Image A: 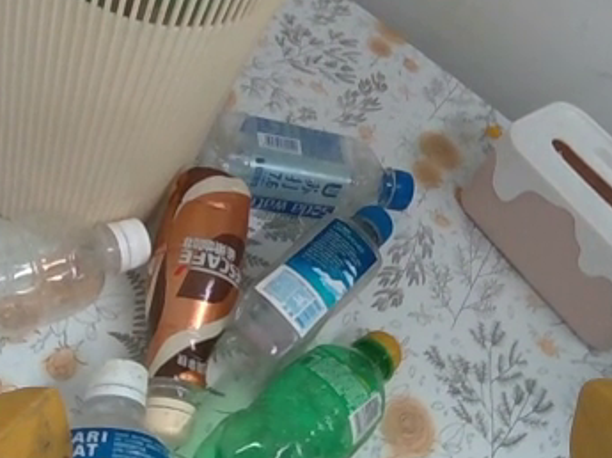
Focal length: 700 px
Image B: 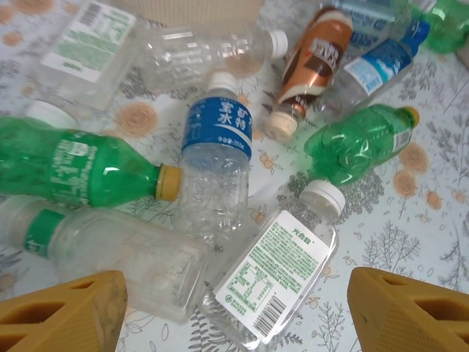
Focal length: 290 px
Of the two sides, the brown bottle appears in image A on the left.
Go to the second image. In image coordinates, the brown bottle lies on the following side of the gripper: right.
